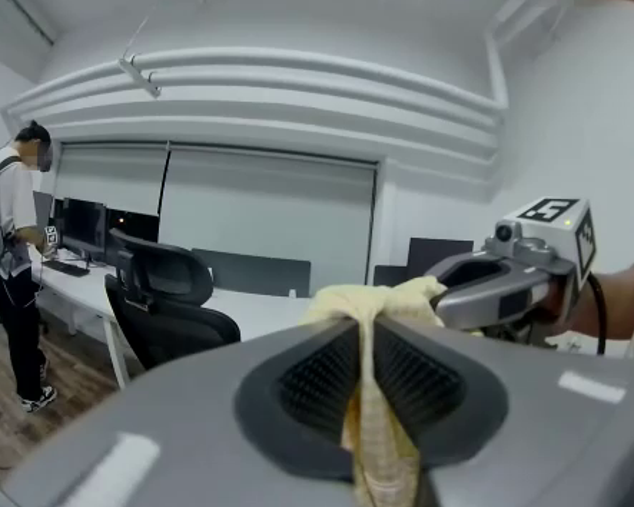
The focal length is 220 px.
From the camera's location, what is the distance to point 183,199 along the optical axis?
1622 millimetres

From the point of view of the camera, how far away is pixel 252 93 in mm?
1202

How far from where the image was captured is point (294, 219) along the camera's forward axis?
64.09 inches

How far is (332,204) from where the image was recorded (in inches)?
63.29

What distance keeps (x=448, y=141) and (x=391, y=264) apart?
3.418 feet

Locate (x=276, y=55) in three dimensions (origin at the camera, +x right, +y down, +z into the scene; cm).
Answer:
(-23.5, -92.0, 77.4)

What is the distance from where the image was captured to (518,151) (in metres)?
1.080

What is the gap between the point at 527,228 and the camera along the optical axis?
15.7cm

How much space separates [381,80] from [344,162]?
74.4 centimetres

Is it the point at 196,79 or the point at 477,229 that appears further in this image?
the point at 477,229

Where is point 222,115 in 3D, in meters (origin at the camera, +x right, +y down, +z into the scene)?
(-0.730, -0.967, 1.350)

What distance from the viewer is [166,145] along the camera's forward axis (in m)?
1.533

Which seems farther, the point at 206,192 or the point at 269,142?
the point at 206,192

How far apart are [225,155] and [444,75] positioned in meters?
1.917

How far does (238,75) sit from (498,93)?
61.87 inches

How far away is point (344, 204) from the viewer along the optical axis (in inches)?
63.23

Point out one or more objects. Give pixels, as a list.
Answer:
- cloth [375, 423]
